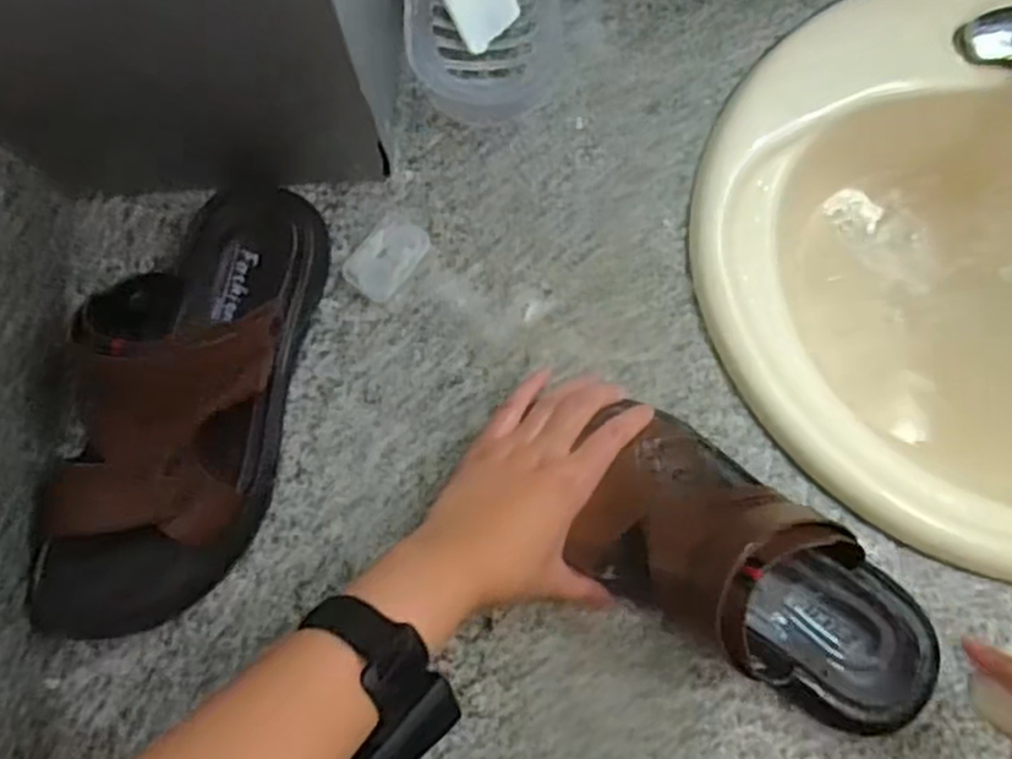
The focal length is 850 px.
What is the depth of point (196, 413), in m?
0.457
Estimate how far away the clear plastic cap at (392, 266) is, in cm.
57.4
